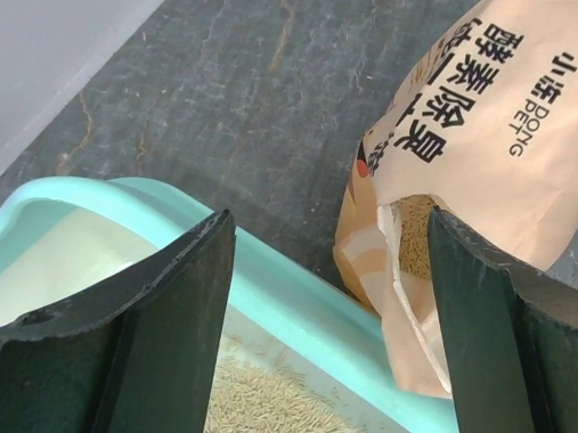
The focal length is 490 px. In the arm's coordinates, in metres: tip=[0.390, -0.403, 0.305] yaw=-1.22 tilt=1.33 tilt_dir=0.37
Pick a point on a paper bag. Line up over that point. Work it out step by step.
Paper bag: at (502, 139)
Going straight down, the gripper lands at: (363, 317)
Offset right in the picture ≈ 0.082 m
Offset up in the picture ≈ 0.078 m
Picture right, in the arm's axes = (cos(yaw), sin(yaw)) = (cos(-1.22), sin(-1.22)) = (0.344, -0.939)
Picture up, in the arm's axes = (-sin(yaw), cos(yaw)) = (0.939, 0.344)
Move = offset right × picture right + offset up × picture up = 0.082 × (0.344, -0.939) + 0.078 × (0.939, 0.344) = (0.101, -0.050) m
Goal = tip + move = (0.390, -0.403) + (0.101, -0.050) = (0.491, -0.453) m
Length of the move = √(0.101² + (-0.050)²) = 0.113 m
Lined up before moving (within 0.02 m)? 0.113 ≥ 0.02, so no
